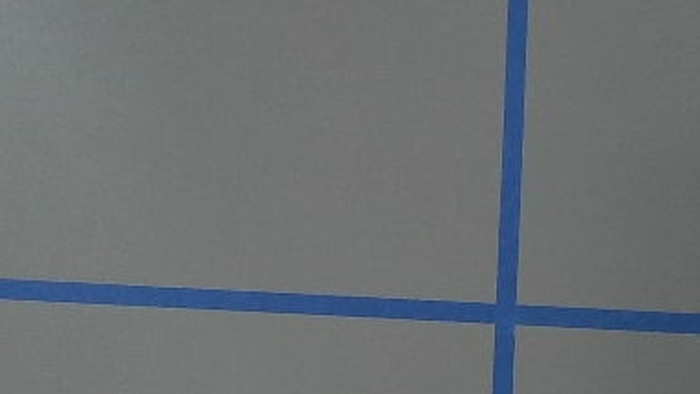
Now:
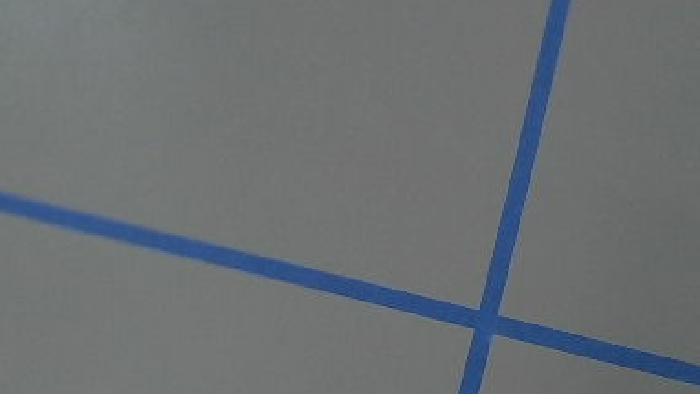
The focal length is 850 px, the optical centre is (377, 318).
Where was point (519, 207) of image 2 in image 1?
[516, 191]
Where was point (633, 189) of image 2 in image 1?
[629, 148]
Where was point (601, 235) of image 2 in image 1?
[606, 202]
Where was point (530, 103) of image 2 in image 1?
[506, 80]
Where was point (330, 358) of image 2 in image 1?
[355, 383]
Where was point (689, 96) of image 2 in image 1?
[669, 39]
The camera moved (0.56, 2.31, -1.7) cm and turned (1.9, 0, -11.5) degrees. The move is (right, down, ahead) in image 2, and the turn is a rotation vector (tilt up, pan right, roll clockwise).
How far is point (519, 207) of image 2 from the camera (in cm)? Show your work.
In image 1: (516, 191)
Lens distortion: small
Corrected for the turn = (516, 191) rotated by (-1.9, 0, 11.5) degrees = (535, 250)
Parallax in y = 250 - 207 = 43 px
Pixels from centre = 250 - 318 = -68 px
Depth = (focal length · move down - pixels from centre · move ahead) / parallax = (850 · 2.31 - (-68) · (-1.7)) / 43 = (1963.5 - 115.6) / 43 = 1847.9 / 43 = 43.0 cm
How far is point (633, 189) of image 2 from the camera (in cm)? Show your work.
In image 1: (629, 148)
Lens distortion: small
Corrected for the turn = (629, 148) rotated by (-1.9, 0, 11.5) degrees = (654, 230)
Parallax in y = 230 - 189 = 41 px
Pixels from centre = 230 - 318 = -88 px
Depth = (focal length · move down - pixels from centre · move ahead) / parallax = (850 · 2.31 - (-88) · (-1.7)) / 41 = (1963.5 - 149.6) / 41 = 1813.9 / 41 = 44.2 cm
